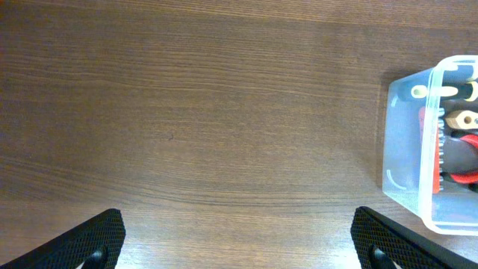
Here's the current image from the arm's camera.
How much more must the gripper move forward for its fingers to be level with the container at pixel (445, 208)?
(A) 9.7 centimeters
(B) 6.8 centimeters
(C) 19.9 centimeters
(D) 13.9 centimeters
C
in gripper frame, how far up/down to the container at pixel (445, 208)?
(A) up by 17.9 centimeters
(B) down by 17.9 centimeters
B
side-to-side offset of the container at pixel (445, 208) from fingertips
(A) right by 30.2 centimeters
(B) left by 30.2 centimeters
A
